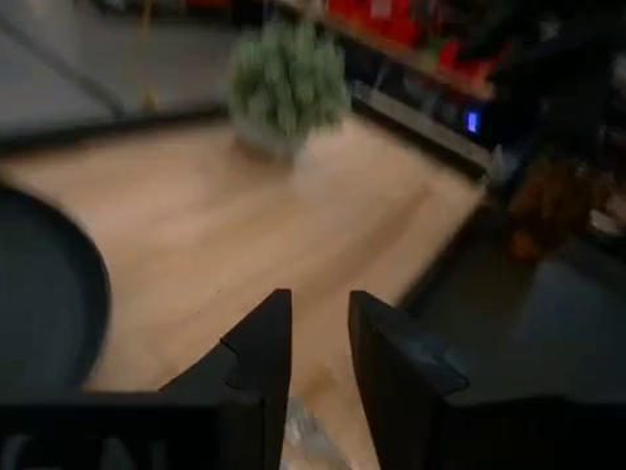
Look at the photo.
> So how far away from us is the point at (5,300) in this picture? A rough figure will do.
The point at (5,300) lies at roughly 9 inches from the camera.
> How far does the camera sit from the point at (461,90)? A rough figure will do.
The depth of the point at (461,90) is 79 inches.
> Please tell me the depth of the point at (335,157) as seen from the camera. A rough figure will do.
The scene depth at the point at (335,157) is 23 inches.
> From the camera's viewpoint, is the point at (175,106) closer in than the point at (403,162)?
Yes
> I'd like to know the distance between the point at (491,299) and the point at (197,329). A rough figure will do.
The estimated distance from the point at (197,329) to the point at (491,299) is 12 inches.
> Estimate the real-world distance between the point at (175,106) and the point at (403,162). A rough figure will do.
The point at (403,162) lies at a distance from the point at (175,106) of about 14 inches.
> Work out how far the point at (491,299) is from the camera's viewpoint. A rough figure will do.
The estimated depth of the point at (491,299) from the camera is 17 inches.
